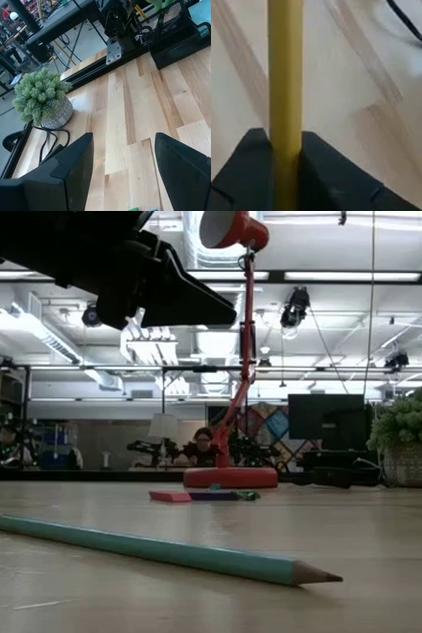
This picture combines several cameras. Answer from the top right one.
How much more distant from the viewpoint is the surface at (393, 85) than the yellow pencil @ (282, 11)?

10.5 in

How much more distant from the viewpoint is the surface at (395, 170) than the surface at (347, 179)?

9.5 in

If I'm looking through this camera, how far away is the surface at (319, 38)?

13.4 in

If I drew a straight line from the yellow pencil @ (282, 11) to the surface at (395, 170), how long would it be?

9.8 in

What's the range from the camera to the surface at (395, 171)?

12.6 in

